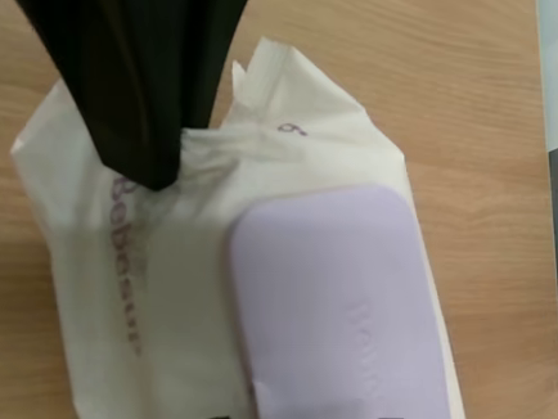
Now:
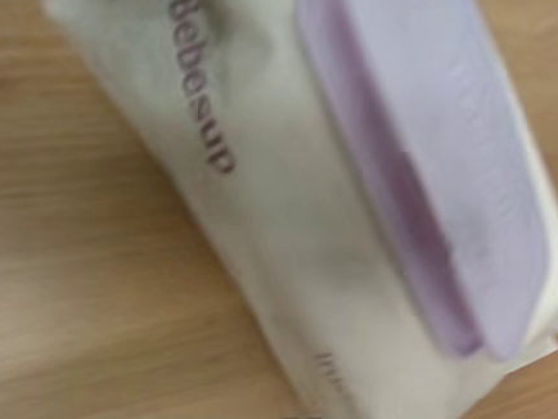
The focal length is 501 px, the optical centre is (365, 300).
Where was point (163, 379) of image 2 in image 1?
out of view
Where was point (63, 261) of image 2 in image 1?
out of view
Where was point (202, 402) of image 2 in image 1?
out of view
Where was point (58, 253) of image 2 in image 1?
out of view
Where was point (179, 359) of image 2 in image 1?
out of view
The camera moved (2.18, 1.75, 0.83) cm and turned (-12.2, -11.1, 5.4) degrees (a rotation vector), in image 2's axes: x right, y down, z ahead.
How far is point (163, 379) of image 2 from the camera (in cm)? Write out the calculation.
Same point in image 1: out of view, so can't triangulate
Depth ≈ 19.3 cm
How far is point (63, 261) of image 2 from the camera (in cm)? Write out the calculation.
Same point in image 1: out of view, so can't triangulate
Depth ≈ 17.5 cm
